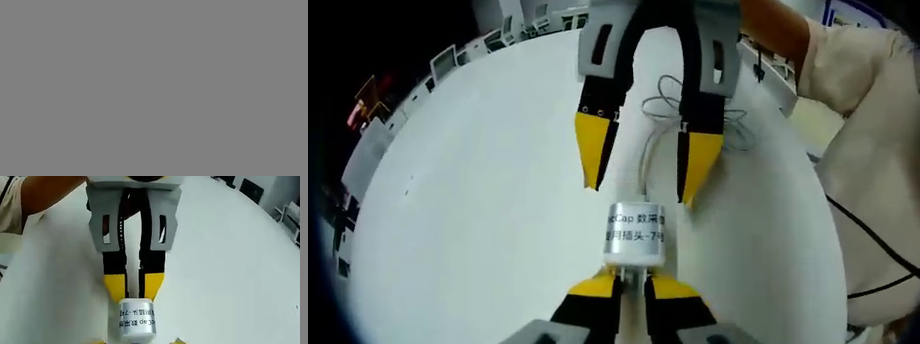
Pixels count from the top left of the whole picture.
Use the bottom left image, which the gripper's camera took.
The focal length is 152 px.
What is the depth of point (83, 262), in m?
0.215
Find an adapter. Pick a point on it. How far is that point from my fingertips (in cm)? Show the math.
Where the fingertips would meet: at (149, 331), depth ~ 12.8 cm
Adapter: at (137, 319), depth ~ 12.9 cm
Forward = object depth - fingertip depth = 12.9 - 12.8 = 0.1 cm
Right of the fingertips ~ -1.1 cm
Down from the fingertips ~ -1.2 cm
Straight-line distance = sqrt(forward**2 + right**2 + down**2) = sqrt(0.1**2 + (-1.1)**2 + (-1.2)**2) = 1.6 cm
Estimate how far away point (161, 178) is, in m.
0.082
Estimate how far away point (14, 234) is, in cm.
24.3
